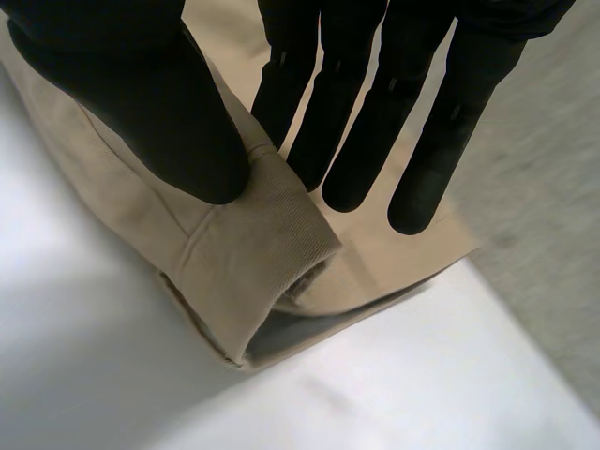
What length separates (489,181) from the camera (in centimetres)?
61.8

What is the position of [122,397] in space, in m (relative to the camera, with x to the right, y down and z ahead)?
(-0.067, 0.068, 0.141)

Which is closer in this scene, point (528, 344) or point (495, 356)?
point (495, 356)

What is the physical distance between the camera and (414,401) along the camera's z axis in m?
0.264

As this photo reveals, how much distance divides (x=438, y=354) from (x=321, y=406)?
178 mm

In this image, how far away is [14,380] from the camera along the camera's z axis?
0.408 feet

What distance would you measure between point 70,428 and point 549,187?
0.659 meters

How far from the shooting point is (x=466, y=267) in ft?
2.006

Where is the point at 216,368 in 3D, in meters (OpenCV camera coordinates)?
(-0.038, 0.070, 0.175)

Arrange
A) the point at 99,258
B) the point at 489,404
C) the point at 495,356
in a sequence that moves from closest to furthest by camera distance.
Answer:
the point at 99,258
the point at 489,404
the point at 495,356

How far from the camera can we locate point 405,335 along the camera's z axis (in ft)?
1.041

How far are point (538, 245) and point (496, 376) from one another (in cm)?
27.6

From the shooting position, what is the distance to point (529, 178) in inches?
23.01

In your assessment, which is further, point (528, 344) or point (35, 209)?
point (528, 344)

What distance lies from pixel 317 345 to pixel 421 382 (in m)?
0.110

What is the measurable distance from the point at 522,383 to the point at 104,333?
18.87 inches

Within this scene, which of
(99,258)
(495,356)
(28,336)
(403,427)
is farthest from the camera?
(495,356)

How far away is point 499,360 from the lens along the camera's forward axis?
0.440 meters

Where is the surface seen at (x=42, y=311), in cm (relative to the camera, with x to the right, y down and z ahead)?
(-9.9, 3.5, 14.3)

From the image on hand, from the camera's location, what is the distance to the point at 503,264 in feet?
2.001

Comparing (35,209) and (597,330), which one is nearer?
(35,209)

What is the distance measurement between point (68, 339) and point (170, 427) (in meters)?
0.052

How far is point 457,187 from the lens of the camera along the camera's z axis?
2.129 feet
